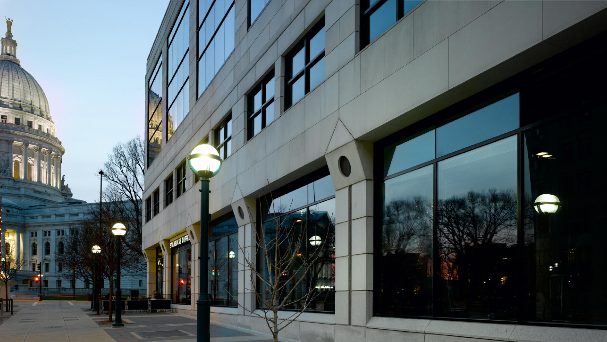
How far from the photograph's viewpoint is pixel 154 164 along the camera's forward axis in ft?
132

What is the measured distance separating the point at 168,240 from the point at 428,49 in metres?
29.0

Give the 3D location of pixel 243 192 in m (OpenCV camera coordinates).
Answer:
(-2.18, 0.80, 19.95)

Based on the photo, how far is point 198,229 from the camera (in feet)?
90.7

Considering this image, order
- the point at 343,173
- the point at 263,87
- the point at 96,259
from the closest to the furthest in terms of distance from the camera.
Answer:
the point at 343,173 < the point at 263,87 < the point at 96,259

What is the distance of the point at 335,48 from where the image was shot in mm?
13930

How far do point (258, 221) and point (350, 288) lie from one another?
7.34 m

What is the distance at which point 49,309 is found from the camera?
42031 millimetres

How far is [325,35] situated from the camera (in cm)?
1454

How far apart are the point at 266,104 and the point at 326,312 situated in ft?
25.4

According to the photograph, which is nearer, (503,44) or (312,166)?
(503,44)

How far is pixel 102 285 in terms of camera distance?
73438 millimetres

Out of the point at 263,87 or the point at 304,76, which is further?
the point at 263,87

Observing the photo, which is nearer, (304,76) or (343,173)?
(343,173)

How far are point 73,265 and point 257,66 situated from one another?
61.6 metres

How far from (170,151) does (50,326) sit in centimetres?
1336

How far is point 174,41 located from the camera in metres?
34.8

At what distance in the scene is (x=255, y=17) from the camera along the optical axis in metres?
20.0

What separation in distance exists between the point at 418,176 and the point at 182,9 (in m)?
25.1

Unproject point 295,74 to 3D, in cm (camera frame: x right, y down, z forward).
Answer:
(-26, -300, 1697)

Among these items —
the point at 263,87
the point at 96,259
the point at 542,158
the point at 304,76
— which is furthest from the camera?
the point at 96,259

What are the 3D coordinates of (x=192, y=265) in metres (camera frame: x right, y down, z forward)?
(-5.71, 4.84, 28.08)

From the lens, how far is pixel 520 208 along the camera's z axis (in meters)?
8.86
